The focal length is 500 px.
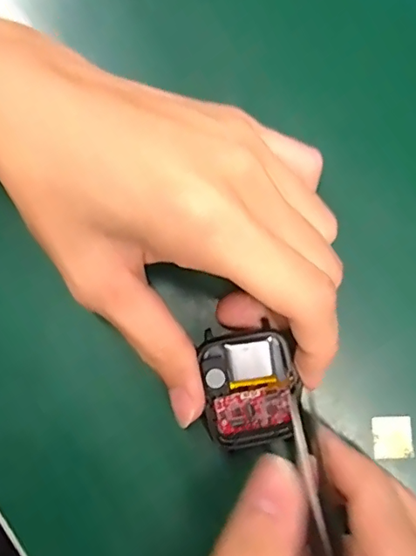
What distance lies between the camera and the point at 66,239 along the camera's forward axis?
17.0 centimetres

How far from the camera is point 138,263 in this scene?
18.4 cm

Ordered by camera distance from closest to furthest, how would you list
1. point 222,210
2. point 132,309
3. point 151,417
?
point 222,210, point 132,309, point 151,417

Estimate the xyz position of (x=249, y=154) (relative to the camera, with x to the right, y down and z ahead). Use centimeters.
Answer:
(1.4, -4.2, 16.5)

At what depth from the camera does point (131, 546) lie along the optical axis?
0.202m

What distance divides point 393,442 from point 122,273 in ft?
0.414

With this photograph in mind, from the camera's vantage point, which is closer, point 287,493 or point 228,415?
point 287,493

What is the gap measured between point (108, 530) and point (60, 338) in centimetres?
7.6

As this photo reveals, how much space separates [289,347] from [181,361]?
4.2 cm

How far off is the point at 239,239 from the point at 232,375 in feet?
0.227

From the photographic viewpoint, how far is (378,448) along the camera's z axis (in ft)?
0.675

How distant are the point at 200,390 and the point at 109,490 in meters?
0.055

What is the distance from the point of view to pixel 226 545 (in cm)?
16.1

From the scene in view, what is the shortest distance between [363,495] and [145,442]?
9.2 cm

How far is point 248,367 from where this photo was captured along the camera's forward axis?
200 mm

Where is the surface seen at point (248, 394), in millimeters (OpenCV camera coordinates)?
(17, 45, 202)

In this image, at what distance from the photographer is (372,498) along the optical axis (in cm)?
15.4

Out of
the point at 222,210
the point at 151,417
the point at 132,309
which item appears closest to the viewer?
the point at 222,210

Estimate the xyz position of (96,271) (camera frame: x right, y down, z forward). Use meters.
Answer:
(-0.039, -0.003, 0.176)

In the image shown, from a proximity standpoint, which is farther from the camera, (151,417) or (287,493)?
(151,417)

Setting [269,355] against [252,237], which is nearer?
[252,237]

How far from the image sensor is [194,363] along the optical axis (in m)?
0.193

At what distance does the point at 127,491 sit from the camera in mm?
208
